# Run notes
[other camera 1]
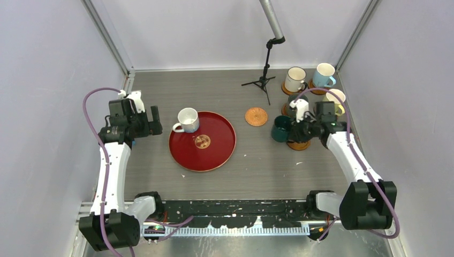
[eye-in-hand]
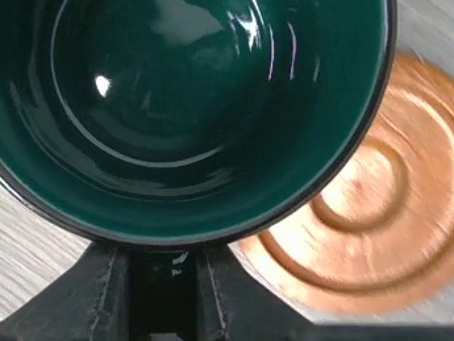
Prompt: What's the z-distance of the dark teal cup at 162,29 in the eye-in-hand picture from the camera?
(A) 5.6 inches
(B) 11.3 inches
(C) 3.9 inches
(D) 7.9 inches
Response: A

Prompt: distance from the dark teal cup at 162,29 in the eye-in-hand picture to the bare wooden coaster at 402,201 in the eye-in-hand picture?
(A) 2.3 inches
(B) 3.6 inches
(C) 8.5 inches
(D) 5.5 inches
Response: D

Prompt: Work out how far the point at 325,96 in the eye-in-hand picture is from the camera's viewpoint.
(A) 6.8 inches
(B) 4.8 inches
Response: B

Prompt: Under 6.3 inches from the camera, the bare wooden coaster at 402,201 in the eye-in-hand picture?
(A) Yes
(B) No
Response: B

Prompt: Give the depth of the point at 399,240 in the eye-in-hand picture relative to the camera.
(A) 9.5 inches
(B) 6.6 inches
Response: A

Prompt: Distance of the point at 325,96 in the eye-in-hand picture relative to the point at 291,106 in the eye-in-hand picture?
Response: 0.5 inches

